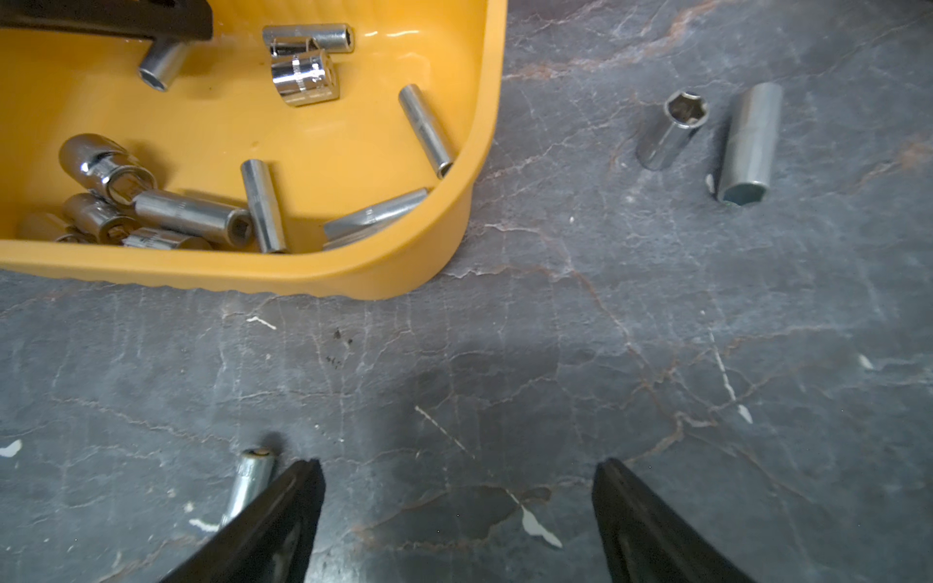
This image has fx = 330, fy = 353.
In my own camera frame, to point at the short socket seen at (92, 213) I have to go up.
The axial distance from the jaws to the short socket seen at (92, 213) is 81 mm.
The distance separating the deep yellow-orange plastic storage box seen at (341, 152) from the fingertips is 143 mm.
The side-to-side move that centers the gripper on the short socket seen at (92, 213) is 164 mm to the left.
